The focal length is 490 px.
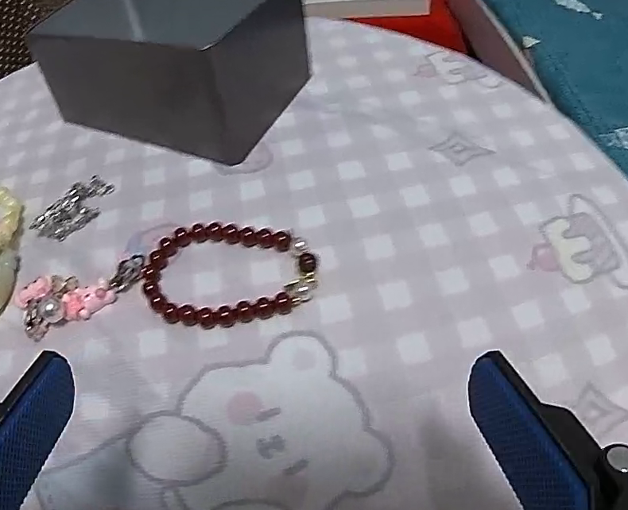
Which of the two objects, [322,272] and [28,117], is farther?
[28,117]

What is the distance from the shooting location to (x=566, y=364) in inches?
6.51

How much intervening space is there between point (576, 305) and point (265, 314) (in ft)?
0.413

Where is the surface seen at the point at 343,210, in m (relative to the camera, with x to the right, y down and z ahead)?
(0.013, -0.020, 0.220)

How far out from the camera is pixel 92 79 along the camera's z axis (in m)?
0.235

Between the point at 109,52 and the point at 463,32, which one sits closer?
the point at 109,52

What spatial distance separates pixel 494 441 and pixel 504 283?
0.335 ft

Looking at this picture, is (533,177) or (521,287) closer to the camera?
(521,287)

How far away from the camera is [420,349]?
17.6 centimetres

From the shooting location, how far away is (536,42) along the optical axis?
2.659 feet

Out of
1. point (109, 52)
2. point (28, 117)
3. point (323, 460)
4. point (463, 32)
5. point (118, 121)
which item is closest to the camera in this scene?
point (323, 460)

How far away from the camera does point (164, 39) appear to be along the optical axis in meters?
0.196

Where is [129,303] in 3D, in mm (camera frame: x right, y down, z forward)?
(-77, 21, 197)

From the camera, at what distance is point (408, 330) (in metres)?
0.182

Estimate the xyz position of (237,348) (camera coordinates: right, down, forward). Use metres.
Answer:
(-0.029, 0.036, 0.182)

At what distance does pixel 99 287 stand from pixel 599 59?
0.940 m

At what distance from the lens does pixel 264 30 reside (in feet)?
0.724

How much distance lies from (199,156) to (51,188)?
8.8cm

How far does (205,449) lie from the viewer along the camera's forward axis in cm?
15.8

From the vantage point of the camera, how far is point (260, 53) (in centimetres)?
22.4

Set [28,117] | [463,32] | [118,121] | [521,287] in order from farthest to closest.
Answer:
1. [463,32]
2. [28,117]
3. [118,121]
4. [521,287]

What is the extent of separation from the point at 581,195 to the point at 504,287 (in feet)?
0.236

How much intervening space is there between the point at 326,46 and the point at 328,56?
1.2cm
